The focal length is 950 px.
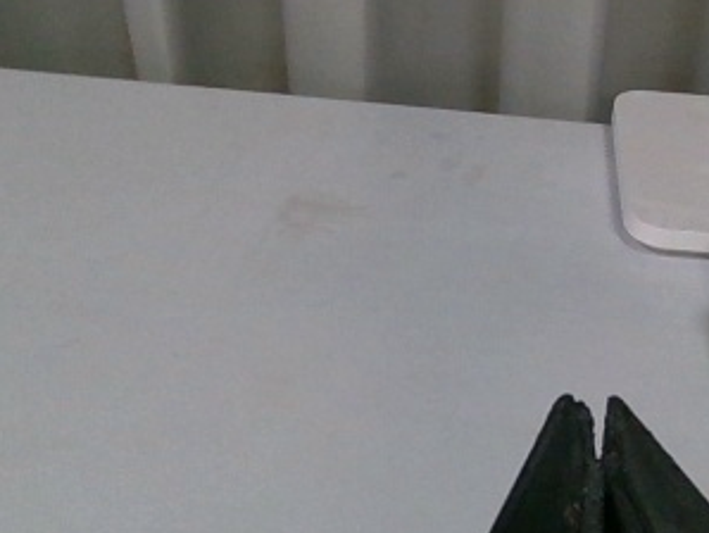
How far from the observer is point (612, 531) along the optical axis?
8.2cm

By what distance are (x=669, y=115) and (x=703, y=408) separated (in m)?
0.262

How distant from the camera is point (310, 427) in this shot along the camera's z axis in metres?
0.409

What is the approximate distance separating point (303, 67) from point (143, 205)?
19.5cm

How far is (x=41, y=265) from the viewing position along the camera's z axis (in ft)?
1.687

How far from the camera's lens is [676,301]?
1.529ft

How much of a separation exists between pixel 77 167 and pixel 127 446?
0.247m

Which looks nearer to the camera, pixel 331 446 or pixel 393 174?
pixel 331 446

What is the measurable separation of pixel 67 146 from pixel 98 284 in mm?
159

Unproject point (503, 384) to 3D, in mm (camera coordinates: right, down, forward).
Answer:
(67, 53, 422)

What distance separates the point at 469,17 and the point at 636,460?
621 mm

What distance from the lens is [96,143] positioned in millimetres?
625

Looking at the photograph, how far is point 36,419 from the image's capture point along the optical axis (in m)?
0.421

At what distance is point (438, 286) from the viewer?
486 mm

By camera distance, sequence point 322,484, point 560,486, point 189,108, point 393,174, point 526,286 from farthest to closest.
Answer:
1. point 189,108
2. point 393,174
3. point 526,286
4. point 322,484
5. point 560,486

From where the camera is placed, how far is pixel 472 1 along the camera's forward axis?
0.664 metres

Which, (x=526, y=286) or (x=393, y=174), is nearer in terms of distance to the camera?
(x=526, y=286)

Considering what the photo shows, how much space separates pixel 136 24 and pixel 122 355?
0.336m

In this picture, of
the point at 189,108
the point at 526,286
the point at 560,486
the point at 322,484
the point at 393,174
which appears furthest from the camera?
the point at 189,108

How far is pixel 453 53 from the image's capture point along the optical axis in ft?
2.263

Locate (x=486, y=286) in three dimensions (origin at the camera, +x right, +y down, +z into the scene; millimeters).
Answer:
(68, 10, 485)

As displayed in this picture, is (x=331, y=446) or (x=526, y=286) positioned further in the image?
(x=526, y=286)

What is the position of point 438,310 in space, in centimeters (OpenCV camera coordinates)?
(4.2, 2.2, 46.9)
